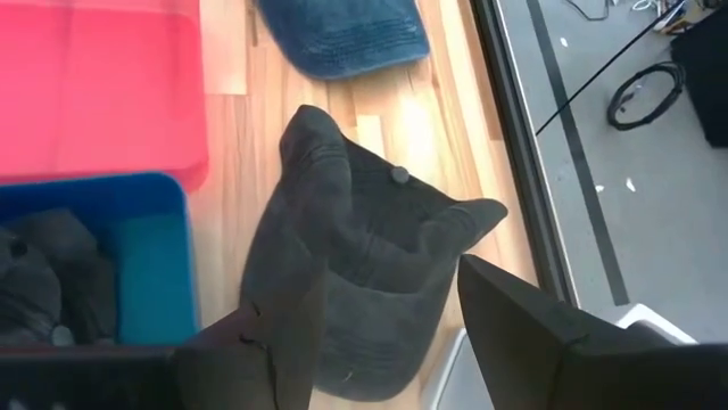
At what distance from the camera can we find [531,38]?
5.500 ft

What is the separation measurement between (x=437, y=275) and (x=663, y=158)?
1.919 metres

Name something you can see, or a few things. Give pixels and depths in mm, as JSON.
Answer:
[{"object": "dark grey hat", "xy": [370, 262], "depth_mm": 255}]

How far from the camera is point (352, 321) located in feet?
0.852

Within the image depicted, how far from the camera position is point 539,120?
154.8 centimetres

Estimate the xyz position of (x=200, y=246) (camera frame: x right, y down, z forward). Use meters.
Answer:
(-0.124, 0.031, 0.282)

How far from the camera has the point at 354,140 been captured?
344 mm

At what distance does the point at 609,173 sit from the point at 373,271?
1.658 metres

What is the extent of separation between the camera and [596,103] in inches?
64.68

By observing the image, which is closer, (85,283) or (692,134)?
(85,283)

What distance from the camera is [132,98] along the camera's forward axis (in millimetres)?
299

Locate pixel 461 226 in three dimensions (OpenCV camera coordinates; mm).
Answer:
(76, 15, 283)

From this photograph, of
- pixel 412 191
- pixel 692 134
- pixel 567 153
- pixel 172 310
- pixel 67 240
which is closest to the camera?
pixel 67 240

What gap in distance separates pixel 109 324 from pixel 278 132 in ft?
0.622

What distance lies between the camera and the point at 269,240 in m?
0.281

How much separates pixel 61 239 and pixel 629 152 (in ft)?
6.439

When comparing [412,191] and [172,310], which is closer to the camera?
[172,310]

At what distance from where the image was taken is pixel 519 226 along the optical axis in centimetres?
36.2
